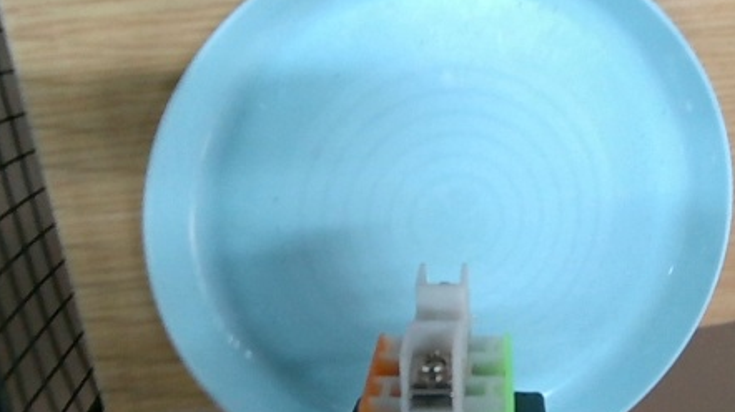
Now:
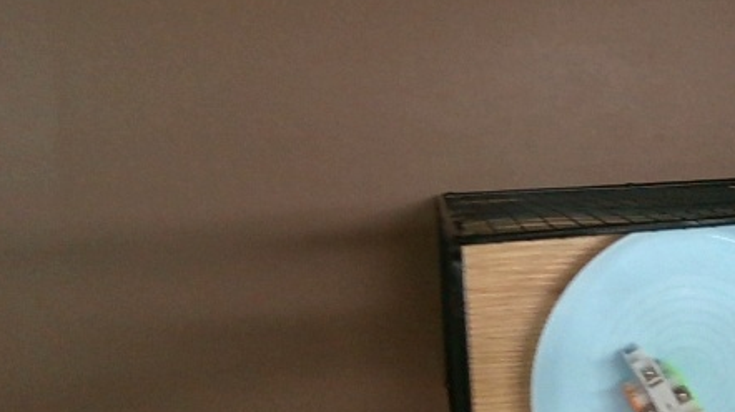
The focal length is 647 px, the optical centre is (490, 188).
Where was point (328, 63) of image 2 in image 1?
out of view
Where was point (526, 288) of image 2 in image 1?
[142, 76]
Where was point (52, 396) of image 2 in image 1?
out of view
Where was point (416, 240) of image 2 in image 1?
hidden
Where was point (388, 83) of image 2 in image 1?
out of view
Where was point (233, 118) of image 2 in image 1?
out of view
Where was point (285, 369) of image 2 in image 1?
out of view
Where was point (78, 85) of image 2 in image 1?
out of view
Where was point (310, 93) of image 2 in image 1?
out of view
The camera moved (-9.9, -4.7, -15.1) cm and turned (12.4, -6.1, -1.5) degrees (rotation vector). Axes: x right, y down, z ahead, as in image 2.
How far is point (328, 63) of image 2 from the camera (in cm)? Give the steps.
In image 1: out of view, so can't triangulate
Estimated depth ~ 48.8 cm
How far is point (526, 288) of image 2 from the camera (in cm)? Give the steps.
In image 1: (142, 76)
Lens distortion: small
Without the rotation = (142, 76) rotated by (-12.4, 6.1, 1.5) degrees = (232, 212)
Disparity in x = 232 - 526 = -294 px
Pixels from centre = 232 - 490 = -258 px
Depth = (focal length * move right - pixels from centre * move ahead) / disparity = (647 * (-9.9) - (-258) * (-15.1)) / (-294) = (-6405.3 - 3895.8) / (-294) = -10301.1 / (-294) = 35.0 cm
